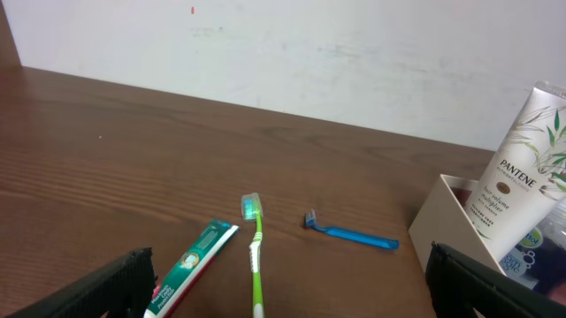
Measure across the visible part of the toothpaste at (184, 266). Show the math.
Physical span ≈ 2.2 cm
Edge pixels: (178, 261), (197, 276)
Span in pixels = √((197 - 178)² + (276 - 261)²) = 24 px
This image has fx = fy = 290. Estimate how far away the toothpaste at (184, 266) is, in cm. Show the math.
Depth = focal length × physical span / span in pixels = 290 × 2.2 / 24 = 26.6 cm
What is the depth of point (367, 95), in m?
0.59
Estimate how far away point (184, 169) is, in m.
0.39
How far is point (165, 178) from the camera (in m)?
0.37
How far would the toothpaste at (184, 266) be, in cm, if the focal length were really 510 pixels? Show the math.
Depth = focal length × physical span / span in pixels = 510 × 2.2 / 24 = 46.8 cm
